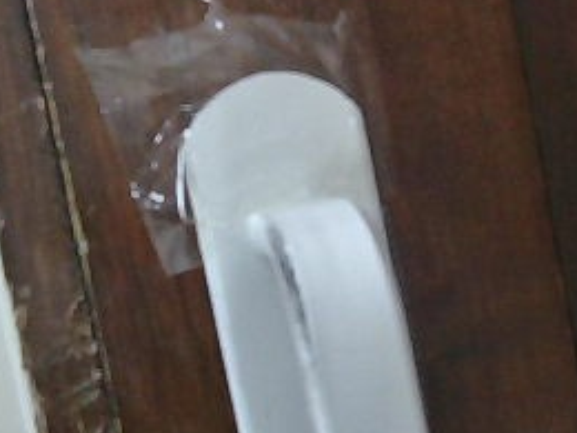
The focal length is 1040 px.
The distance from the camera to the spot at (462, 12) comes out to 0.19 m.
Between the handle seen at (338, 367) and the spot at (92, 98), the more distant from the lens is the spot at (92, 98).
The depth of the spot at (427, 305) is 0.19 m.
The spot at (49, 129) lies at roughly 0.18 m from the camera.
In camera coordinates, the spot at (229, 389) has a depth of 0.18 m.
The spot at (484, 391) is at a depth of 0.19 m.
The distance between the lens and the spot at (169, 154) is 0.18 m.
